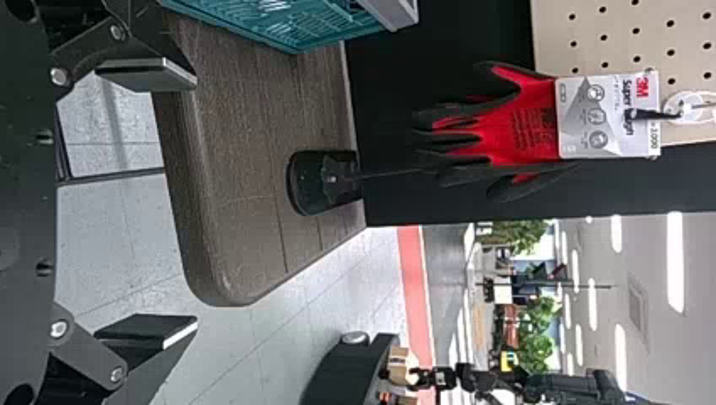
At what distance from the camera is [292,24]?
0.359m

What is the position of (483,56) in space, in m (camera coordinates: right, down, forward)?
(0.156, -0.188, 0.476)

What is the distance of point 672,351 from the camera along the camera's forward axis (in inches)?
135.78

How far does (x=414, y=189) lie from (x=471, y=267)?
4.460 meters

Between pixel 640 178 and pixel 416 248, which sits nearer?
pixel 640 178

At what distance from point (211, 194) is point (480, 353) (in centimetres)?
503.1

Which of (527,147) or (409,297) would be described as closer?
(527,147)

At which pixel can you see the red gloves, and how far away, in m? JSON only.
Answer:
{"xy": [507, 127], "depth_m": 0.354}

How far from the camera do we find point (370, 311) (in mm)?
2555

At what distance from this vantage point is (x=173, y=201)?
11.97 inches

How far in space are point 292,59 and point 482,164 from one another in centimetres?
25.6

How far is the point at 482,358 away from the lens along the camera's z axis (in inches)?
183.99

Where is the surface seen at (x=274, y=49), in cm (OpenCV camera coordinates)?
(-9.9, -16.8, 40.7)

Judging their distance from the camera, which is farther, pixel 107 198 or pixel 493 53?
pixel 107 198

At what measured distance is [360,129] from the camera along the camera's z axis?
1.841ft

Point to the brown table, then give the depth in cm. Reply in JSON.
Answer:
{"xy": [245, 169], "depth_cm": 35.0}

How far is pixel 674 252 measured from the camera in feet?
11.225

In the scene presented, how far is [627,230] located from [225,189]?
15.426 ft

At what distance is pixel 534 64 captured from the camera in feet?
1.447
